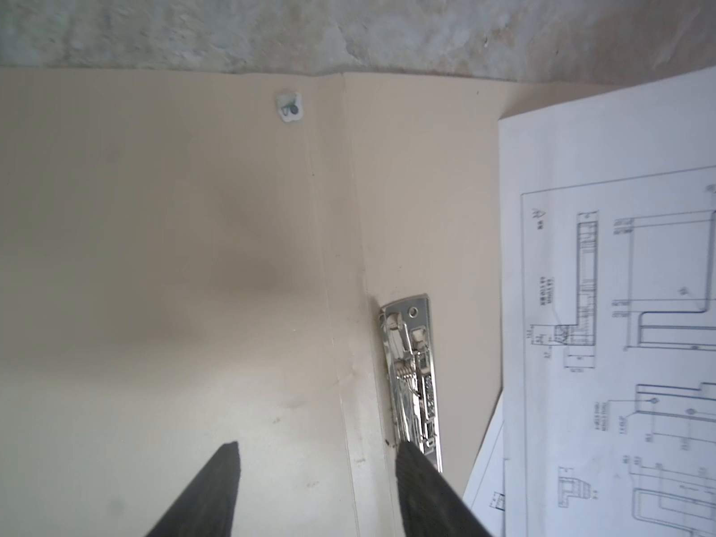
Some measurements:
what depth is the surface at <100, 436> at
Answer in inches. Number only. 4.1
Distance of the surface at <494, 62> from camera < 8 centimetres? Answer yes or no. No.
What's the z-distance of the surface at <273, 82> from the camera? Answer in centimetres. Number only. 13.1
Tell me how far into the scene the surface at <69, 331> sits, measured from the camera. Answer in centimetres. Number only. 10.0
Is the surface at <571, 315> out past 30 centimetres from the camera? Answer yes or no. No.
